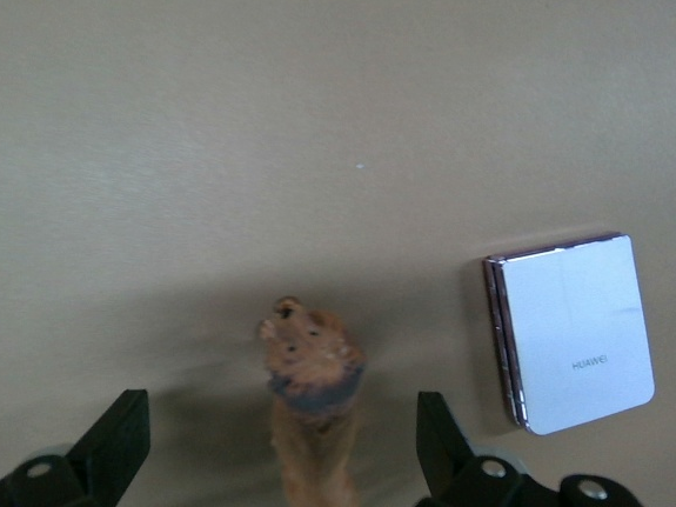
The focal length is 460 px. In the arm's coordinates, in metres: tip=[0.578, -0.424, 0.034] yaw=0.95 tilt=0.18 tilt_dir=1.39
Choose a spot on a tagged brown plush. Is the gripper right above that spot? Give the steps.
Tagged brown plush: pixel (315, 366)
Going straight down, the gripper lands at: (284, 402)
Error right in the image ~ 0.009 m
Error up in the image ~ 0.018 m
Image right, in the arm's axes = (cos(yaw), sin(yaw)) = (cos(0.95), sin(0.95)) = (0.582, 0.813)
Image up, in the arm's axes = (-sin(yaw), cos(yaw)) = (-0.813, 0.582)
Move = error right * image right + error up * image up = 0.009 * (0.582, 0.813) + 0.018 * (-0.813, 0.582) = (-0.009, 0.018) m
Target = tip + move = (0.578, -0.424) + (-0.009, 0.018) = (0.569, -0.406) m
Distance to move = sqrt((-0.009)**2 + 0.018**2) = 0.02012 m
Lined up (within 0.02 m)? 0.02012 >= 0.02, so no
